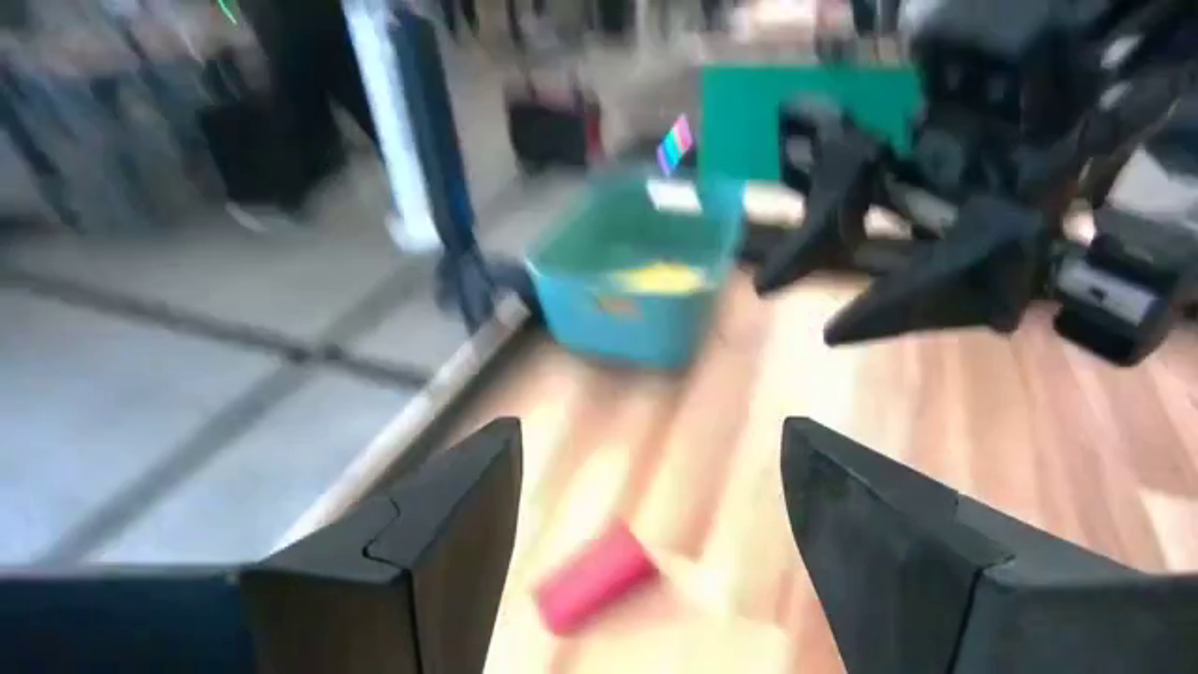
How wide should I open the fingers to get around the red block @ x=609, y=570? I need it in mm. 29 mm
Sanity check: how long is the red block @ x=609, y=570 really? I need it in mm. 61 mm
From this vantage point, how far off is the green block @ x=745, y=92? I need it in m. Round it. 1.42 m
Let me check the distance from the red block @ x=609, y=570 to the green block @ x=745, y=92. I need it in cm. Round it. 136 cm
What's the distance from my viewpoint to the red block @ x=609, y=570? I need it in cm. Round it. 31 cm
